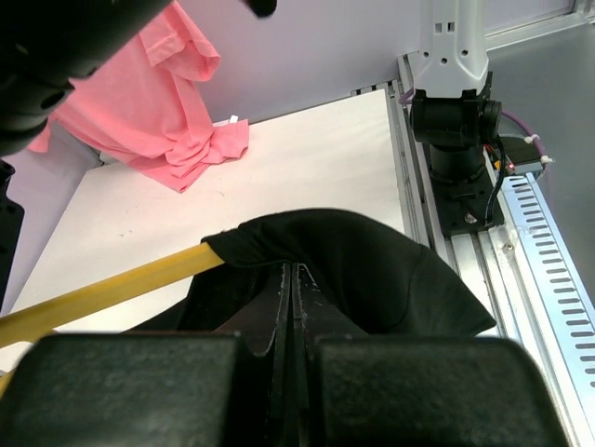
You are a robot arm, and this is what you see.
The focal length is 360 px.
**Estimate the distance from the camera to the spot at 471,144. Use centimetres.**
approximately 39.0 cm

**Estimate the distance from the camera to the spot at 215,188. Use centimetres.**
approximately 65.2 cm

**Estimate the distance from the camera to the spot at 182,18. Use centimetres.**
approximately 50.2 cm

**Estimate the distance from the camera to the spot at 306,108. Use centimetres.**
approximately 71.1 cm

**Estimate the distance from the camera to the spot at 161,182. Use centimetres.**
approximately 72.1 cm

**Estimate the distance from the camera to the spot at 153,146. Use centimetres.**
approximately 71.8 cm

